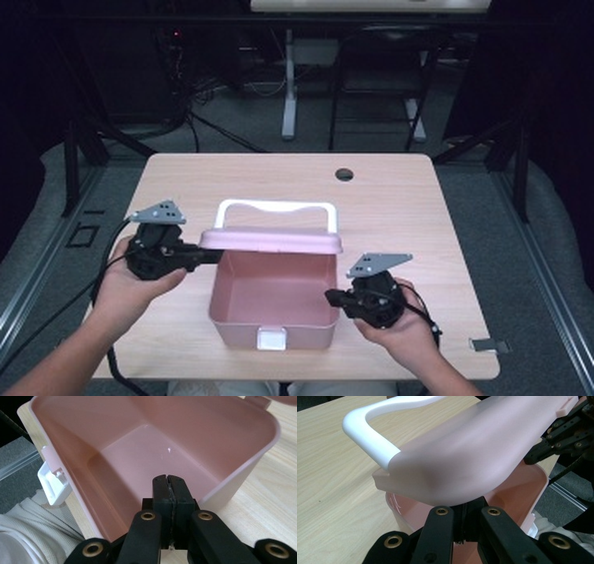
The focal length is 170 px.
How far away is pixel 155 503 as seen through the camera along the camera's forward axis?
0.078 meters

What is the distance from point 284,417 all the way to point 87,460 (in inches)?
13.69

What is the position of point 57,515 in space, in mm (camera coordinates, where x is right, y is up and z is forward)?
(-192, -74, 364)

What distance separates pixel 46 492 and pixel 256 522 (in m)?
0.241

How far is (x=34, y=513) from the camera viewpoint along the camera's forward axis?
366 millimetres

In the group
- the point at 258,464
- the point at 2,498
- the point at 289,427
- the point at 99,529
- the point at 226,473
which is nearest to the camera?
the point at 99,529

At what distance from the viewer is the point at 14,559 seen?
0.814 ft

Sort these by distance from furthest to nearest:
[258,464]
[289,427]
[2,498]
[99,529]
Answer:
[2,498]
[289,427]
[258,464]
[99,529]

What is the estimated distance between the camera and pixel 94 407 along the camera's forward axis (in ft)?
0.816

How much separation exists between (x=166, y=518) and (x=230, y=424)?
0.458 feet

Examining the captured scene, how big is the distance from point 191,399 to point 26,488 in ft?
4.060

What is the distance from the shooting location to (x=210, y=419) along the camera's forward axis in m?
0.192

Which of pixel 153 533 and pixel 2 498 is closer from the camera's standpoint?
pixel 153 533

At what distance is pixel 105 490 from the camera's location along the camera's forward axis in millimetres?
268

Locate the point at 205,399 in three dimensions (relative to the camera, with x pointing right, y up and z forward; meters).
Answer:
(0.061, 0.086, 0.179)

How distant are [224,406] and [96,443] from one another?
8.17 inches

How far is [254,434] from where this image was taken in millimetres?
152

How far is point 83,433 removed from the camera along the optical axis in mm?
266

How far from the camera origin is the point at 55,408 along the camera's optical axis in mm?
217

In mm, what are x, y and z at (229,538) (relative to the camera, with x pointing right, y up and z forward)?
(27, -20, 57)

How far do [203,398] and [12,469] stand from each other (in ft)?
4.694

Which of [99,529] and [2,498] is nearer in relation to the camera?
[99,529]

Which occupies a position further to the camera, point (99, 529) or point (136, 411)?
point (136, 411)
